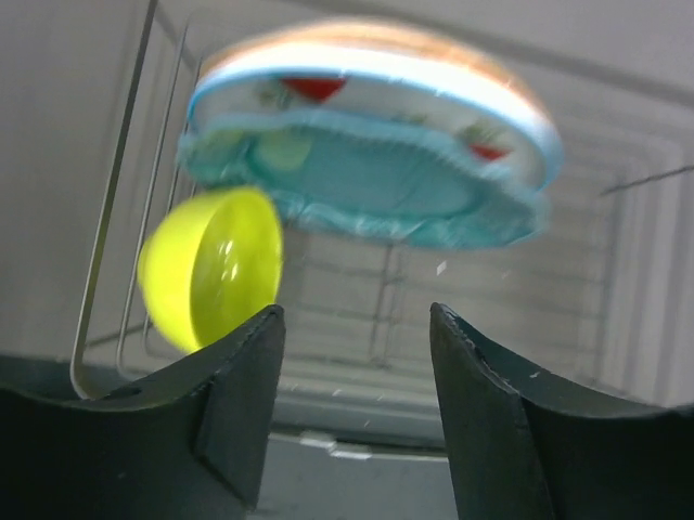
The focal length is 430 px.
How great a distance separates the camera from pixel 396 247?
0.36 meters

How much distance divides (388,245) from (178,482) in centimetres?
30.7

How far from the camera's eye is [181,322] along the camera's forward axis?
0.23m

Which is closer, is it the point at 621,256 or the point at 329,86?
the point at 329,86

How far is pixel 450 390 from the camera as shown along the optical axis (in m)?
0.11

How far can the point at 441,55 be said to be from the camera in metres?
0.16

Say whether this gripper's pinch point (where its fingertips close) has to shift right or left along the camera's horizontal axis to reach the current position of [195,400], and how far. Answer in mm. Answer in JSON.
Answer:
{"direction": "left", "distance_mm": 27}

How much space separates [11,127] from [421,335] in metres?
0.36

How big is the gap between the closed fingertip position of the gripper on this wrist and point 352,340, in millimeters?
214

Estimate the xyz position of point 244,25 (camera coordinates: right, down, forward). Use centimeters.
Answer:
(-9.0, -19.7, 35.1)

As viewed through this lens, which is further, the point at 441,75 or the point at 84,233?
the point at 84,233

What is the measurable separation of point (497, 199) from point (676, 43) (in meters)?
0.35

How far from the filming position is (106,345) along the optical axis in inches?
12.83

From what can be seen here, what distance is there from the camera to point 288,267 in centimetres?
35.0

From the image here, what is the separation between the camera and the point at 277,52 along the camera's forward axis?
0.16 meters

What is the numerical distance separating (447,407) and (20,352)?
13.45 inches

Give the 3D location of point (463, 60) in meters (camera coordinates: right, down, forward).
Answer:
(0.043, -0.078, 0.162)

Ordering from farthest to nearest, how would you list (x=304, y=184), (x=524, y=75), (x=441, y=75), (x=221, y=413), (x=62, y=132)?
(x=524, y=75), (x=62, y=132), (x=304, y=184), (x=441, y=75), (x=221, y=413)

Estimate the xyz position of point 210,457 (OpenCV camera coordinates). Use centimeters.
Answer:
(-2.6, 3.6, 7.8)

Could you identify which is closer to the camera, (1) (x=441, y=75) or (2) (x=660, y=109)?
(1) (x=441, y=75)

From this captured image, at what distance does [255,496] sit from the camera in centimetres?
11.0

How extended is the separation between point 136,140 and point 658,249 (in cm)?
48.4

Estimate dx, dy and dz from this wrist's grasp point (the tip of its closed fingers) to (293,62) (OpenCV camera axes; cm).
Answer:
(-2.4, -9.5, 1.1)

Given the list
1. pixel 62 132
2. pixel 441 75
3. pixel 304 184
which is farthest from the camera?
pixel 62 132

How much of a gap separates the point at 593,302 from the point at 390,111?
1.051 feet

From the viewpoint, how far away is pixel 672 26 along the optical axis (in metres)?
0.42

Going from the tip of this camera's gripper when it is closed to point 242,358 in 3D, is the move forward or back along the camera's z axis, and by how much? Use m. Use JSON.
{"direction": "back", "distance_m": 0.051}
